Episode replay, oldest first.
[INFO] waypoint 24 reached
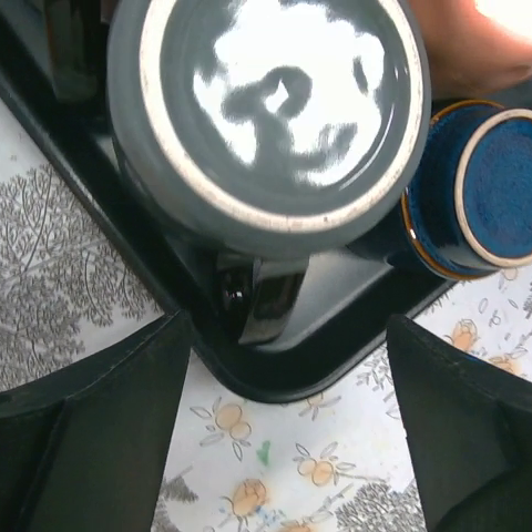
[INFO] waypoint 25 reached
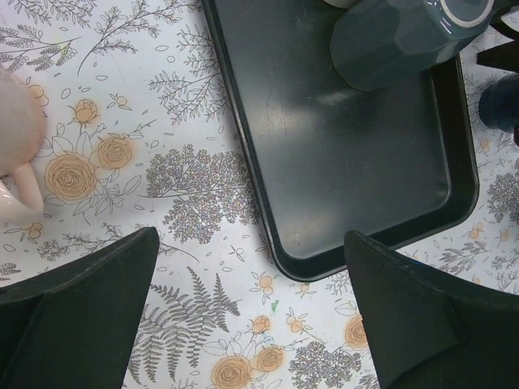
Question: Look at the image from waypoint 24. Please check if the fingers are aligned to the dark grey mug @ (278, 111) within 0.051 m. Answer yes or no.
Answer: no

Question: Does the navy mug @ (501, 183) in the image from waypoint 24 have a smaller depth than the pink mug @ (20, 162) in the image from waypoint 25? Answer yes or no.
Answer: yes

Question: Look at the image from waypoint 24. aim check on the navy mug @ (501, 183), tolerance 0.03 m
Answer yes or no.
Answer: no

